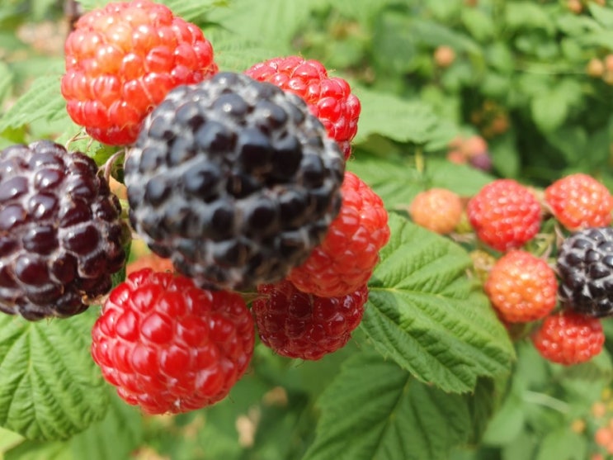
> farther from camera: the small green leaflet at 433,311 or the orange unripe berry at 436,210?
The orange unripe berry
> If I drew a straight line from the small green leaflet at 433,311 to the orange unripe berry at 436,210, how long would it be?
Approx. 1.2 in
